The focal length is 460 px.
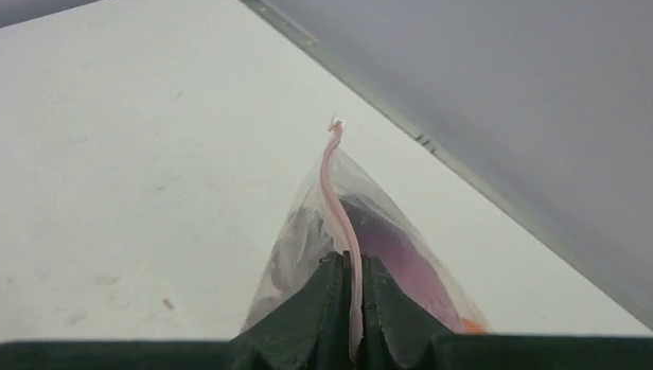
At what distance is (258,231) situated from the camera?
0.462 metres

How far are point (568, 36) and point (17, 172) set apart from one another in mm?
540

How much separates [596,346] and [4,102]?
1.921 ft

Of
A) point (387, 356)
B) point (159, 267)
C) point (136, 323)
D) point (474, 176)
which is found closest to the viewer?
point (387, 356)

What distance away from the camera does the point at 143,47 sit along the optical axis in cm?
59.0

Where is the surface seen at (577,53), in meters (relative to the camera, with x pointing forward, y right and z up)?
(0.438, 0.246, 0.129)

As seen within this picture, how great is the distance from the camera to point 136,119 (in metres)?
0.517

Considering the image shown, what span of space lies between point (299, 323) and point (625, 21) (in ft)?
1.463

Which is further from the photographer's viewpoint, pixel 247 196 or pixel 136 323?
pixel 247 196

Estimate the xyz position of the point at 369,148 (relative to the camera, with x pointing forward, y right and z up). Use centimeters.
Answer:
(56.9, 5.4, 4.4)

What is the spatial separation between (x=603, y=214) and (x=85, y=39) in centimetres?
64.0

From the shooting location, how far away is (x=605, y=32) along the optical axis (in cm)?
41.1

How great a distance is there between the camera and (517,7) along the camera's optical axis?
0.457m

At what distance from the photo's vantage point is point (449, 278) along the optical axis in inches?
18.09

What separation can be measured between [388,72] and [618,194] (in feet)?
1.044

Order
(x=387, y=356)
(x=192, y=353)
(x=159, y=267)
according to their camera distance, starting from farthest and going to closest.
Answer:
1. (x=159, y=267)
2. (x=387, y=356)
3. (x=192, y=353)

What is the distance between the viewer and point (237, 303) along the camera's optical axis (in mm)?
412

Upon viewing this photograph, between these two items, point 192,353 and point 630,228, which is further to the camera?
point 630,228

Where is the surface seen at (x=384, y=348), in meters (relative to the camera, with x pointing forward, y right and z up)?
(0.075, 0.010, -0.027)

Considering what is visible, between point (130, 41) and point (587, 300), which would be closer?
point (587, 300)

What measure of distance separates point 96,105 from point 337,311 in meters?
0.500

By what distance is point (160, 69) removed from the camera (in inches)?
22.56

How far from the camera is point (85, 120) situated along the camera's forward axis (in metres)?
0.502
